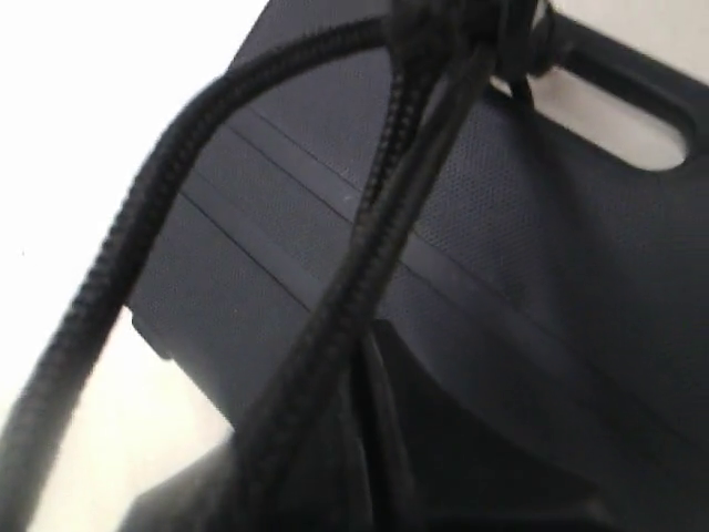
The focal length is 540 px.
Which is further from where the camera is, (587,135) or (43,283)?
(43,283)

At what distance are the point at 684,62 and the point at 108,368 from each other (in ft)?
1.179

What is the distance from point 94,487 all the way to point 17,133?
279 millimetres

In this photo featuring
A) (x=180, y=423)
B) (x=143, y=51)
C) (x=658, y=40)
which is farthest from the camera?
(x=143, y=51)

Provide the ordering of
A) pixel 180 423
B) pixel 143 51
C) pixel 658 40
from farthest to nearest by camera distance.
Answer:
pixel 143 51 → pixel 180 423 → pixel 658 40

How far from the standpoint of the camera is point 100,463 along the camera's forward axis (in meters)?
0.344

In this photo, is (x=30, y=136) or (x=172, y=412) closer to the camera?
(x=172, y=412)

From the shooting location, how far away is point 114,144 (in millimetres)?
387

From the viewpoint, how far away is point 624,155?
0.790ft

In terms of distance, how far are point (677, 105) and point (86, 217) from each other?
361 millimetres

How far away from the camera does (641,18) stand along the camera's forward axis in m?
0.245

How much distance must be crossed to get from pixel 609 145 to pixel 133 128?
302 millimetres

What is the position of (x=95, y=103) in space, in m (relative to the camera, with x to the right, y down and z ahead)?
(-0.188, -0.101, 0.403)

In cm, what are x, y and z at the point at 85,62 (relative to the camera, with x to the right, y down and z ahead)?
(-20.1, -13.5, 41.5)

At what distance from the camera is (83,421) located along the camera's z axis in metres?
0.356

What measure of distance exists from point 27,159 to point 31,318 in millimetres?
126

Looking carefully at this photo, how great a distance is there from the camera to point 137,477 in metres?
0.329

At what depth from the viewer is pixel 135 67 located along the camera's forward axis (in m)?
0.390

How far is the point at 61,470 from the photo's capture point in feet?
1.176

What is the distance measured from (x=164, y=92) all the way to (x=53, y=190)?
119 mm

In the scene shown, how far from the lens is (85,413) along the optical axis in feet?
1.170

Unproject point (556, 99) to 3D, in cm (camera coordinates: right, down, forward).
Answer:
(9.5, -6.6, 25.6)

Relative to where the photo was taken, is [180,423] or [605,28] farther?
[180,423]
